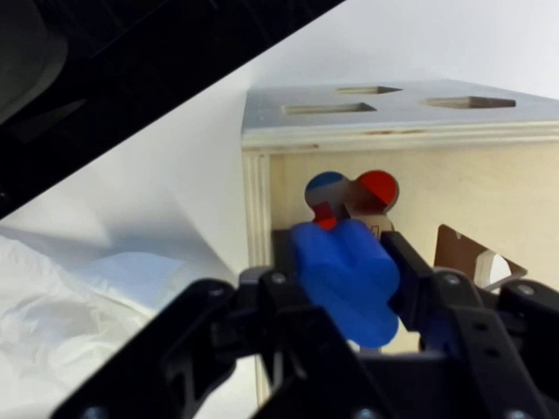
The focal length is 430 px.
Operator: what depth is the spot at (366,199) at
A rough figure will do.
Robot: 18 centimetres
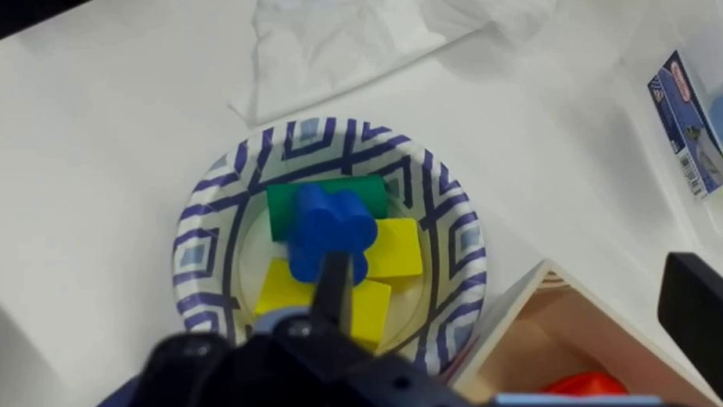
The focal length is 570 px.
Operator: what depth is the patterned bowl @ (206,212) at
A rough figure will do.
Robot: 27 centimetres
